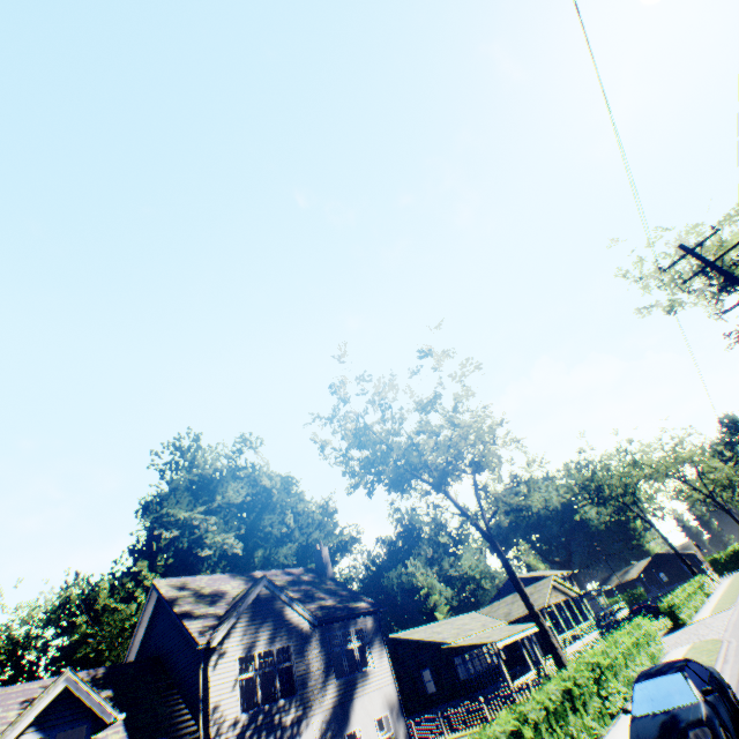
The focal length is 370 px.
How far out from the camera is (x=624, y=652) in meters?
17.8

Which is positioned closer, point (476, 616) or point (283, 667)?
point (283, 667)

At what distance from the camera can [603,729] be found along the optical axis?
12.7 meters

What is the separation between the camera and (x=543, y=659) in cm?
3359

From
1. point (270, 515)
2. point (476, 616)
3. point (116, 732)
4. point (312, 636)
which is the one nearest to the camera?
point (116, 732)

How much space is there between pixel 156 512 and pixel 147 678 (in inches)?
1503

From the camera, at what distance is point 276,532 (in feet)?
157

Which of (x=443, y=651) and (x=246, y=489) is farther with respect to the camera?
(x=246, y=489)

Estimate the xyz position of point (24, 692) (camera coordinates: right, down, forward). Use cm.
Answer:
(-1343, 1258, 1440)

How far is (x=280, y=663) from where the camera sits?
17.1 metres

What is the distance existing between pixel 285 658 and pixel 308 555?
4138 centimetres

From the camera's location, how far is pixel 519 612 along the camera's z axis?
1428 inches

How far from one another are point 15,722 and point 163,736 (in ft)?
16.8

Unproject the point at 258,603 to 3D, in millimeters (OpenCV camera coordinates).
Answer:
(-5376, 11282, 17828)

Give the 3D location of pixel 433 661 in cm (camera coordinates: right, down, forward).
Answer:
(531, 2417, 3062)

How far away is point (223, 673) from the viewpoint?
595 inches

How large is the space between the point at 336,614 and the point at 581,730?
11705 mm

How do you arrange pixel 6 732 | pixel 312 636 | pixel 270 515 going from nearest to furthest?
pixel 6 732, pixel 312 636, pixel 270 515

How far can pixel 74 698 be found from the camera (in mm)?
12172

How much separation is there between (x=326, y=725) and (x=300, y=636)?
11.5 feet

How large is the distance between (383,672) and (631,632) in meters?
13.3

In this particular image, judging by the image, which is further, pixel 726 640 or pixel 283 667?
pixel 726 640

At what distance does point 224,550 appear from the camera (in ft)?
156
